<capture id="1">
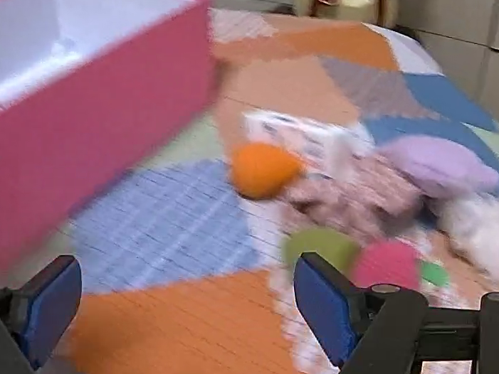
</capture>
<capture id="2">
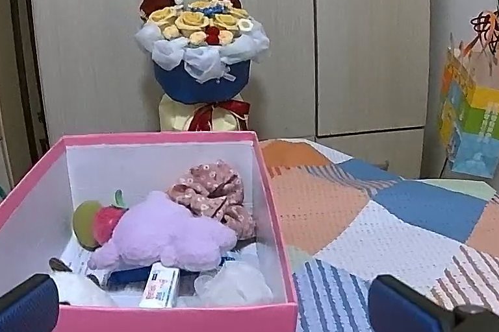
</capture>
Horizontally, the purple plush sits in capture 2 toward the left.
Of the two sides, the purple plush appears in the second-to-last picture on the right.
